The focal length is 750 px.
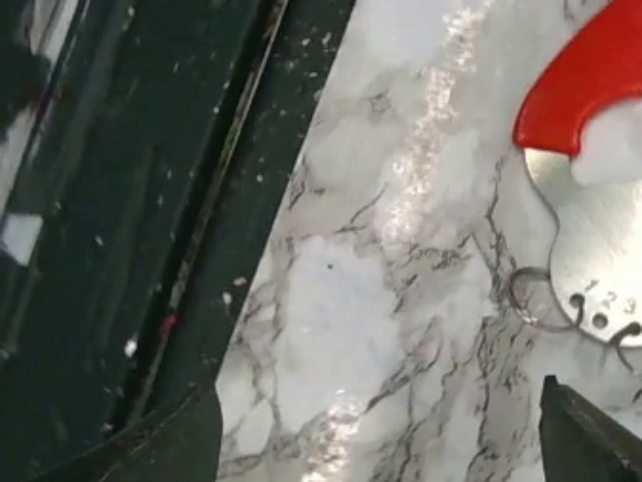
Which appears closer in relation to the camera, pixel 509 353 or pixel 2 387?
pixel 509 353

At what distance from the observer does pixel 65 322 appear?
0.252 meters

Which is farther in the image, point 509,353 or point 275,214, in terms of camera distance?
point 275,214

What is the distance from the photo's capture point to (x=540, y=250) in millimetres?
211

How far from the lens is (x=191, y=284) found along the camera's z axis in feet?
0.807

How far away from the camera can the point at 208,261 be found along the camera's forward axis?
24.6 cm

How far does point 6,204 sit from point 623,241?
19.8cm

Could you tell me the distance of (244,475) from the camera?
8.83 inches

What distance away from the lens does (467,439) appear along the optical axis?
0.207m

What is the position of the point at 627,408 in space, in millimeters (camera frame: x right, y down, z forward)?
(85, 46, 196)

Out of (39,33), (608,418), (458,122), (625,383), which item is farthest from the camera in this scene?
(39,33)

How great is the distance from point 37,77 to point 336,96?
103mm

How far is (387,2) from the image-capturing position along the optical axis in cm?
23.8

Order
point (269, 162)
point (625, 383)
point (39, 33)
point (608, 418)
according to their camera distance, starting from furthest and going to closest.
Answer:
point (39, 33) → point (269, 162) → point (625, 383) → point (608, 418)

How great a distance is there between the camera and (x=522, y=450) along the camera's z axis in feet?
0.664

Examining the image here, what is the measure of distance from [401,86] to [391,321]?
0.072 metres

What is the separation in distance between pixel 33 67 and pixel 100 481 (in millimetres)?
202

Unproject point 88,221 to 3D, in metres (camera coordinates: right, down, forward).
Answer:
(-0.075, -0.006, 0.256)

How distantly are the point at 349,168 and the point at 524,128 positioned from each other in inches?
2.12

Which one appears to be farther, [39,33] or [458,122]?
[39,33]

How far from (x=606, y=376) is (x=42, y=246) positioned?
0.603 feet

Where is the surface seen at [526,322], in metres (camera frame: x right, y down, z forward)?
(0.059, 0.023, 0.208)

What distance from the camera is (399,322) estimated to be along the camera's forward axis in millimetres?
219
